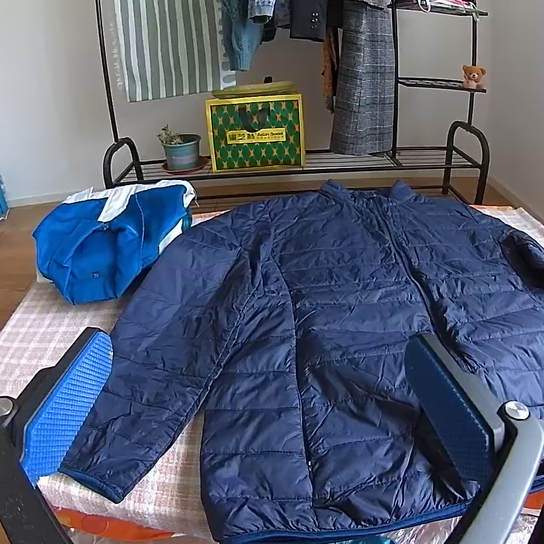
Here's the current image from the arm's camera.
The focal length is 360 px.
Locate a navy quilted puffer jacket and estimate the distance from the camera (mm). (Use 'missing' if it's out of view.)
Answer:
<345, 324>, 458 millimeters
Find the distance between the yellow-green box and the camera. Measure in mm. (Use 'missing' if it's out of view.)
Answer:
Roughly 1217 millimeters from the viewpoint.
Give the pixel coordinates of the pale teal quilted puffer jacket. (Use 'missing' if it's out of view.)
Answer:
missing
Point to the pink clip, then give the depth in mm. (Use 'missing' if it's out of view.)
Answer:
missing
